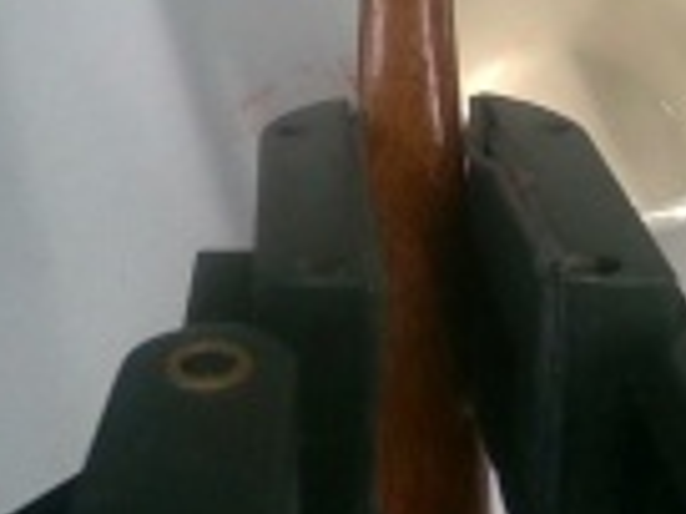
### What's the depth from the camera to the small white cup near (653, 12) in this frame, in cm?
The small white cup near (653, 12) sits about 18.9 centimeters away.

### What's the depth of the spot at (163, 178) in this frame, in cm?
The spot at (163, 178) sits about 22.5 centimeters away.

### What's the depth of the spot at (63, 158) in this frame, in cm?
The spot at (63, 158) sits about 22.8 centimeters away.

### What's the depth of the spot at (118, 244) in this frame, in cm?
The spot at (118, 244) sits about 22.2 centimeters away.

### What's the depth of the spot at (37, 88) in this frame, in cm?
The spot at (37, 88) sits about 23.3 centimeters away.

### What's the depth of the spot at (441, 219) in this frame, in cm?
The spot at (441, 219) sits about 9.6 centimeters away.

